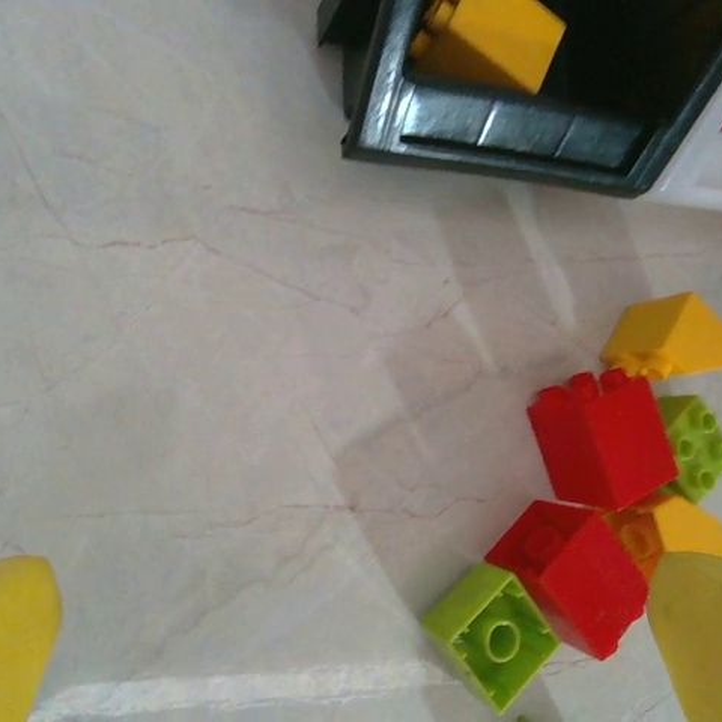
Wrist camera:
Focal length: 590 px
From the point of view of a person staring straight into this camera, is the green lego at (488, 627) toward their right or left?
Answer: left
Does the green lego at (488, 627) appear somewhere other than left of the photo's centre?
Answer: yes
